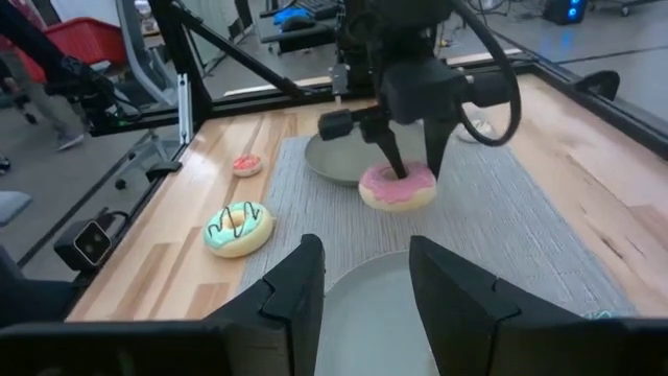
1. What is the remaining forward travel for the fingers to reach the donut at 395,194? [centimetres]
22 centimetres ahead.
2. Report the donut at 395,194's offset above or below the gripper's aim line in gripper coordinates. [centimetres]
It's 7 centimetres down in the gripper's frame.
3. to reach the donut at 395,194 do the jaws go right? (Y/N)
Y
